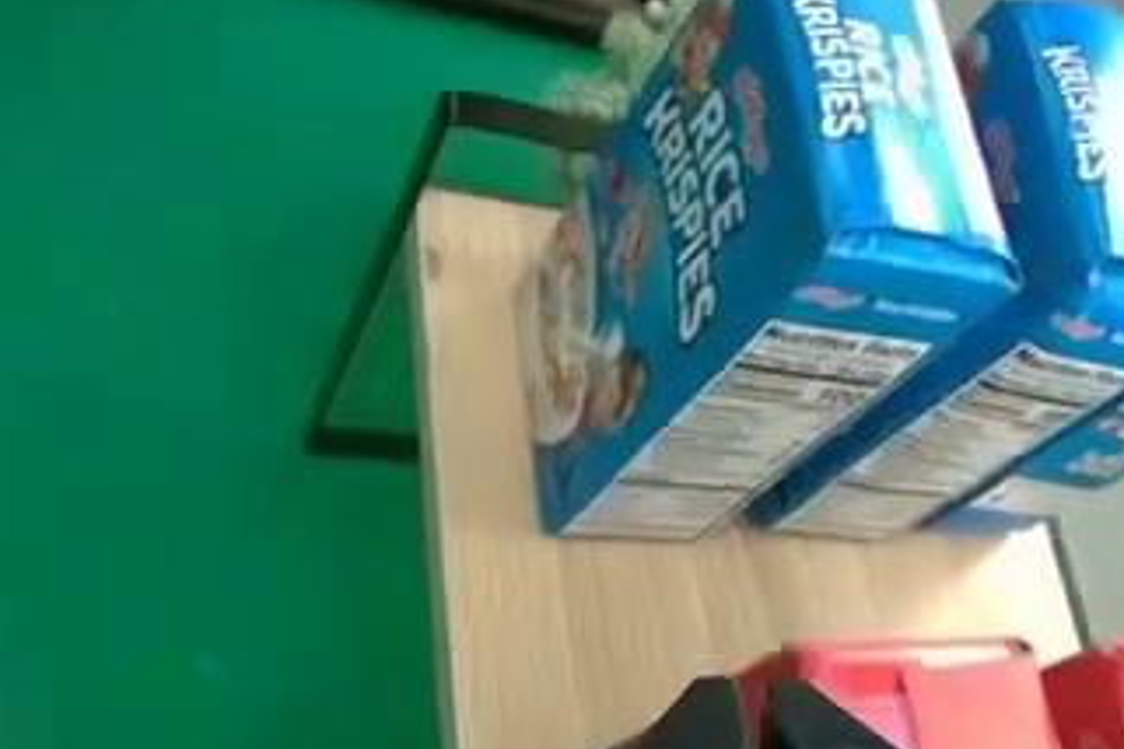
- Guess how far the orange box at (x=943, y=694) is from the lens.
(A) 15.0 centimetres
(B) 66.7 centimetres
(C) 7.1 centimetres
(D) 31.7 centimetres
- (A)
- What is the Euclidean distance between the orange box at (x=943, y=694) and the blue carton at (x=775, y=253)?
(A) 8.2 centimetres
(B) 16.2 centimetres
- (A)
